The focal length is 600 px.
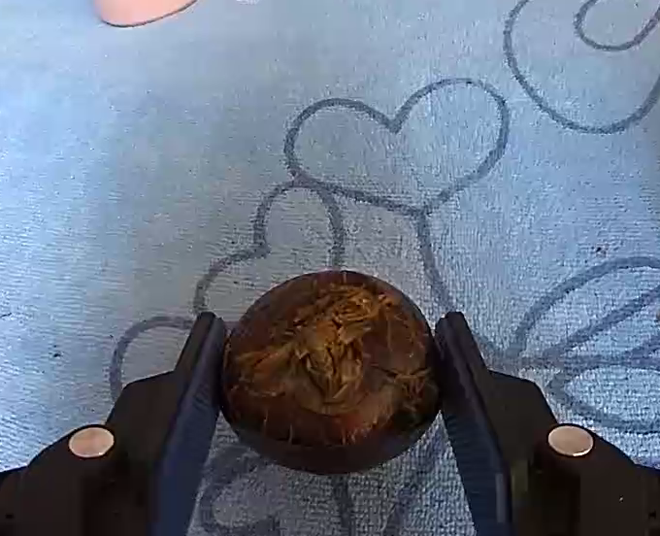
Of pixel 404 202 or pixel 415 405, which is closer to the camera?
pixel 415 405

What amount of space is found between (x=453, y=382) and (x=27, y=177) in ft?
0.605

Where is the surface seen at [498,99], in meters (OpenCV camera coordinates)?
(0.061, -0.059, 0.203)

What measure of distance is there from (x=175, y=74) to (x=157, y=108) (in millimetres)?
23

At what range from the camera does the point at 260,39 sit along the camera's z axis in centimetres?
24.6

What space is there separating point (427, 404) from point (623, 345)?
6.8 cm

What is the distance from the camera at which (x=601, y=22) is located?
224 mm

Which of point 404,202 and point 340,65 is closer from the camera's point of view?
point 404,202

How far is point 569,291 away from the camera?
15.6 cm

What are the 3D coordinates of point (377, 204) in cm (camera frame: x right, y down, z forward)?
(1.4, -1.9, 18.3)

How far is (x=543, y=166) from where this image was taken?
0.601ft

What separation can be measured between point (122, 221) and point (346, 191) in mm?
76

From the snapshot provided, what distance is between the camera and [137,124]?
221 millimetres

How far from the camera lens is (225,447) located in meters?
0.144

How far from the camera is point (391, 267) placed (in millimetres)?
169

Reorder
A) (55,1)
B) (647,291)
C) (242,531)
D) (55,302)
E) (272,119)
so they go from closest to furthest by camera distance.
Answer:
1. (242,531)
2. (647,291)
3. (55,302)
4. (272,119)
5. (55,1)

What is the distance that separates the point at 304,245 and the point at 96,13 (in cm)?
20.2

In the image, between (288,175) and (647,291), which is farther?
(288,175)

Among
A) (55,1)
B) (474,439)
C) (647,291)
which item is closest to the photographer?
(474,439)

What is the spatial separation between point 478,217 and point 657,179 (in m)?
0.064

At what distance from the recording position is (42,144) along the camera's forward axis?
0.729 ft

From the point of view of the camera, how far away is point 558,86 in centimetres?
20.4

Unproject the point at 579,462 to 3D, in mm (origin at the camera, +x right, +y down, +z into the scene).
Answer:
(35, 29, 77)
